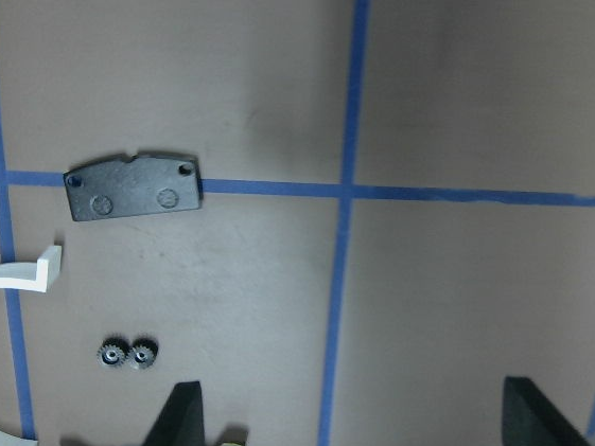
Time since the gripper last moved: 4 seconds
Tell me how far into the scene the flat black plate @ x=133, y=186 sits, measured from the camera. 381 mm
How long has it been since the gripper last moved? 4 seconds
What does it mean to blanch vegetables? Boil briefly, then cool in ice water
The surface at x=203, y=269 or the surface at x=530, y=388: which one is nearer the camera? the surface at x=530, y=388
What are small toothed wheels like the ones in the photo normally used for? Gears are normally used to pass turning motion from one part of a machine to another.
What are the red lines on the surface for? The lines on the surface are blue, not red, and the photo doesn't show what they are for.
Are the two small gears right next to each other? Yes, they are.
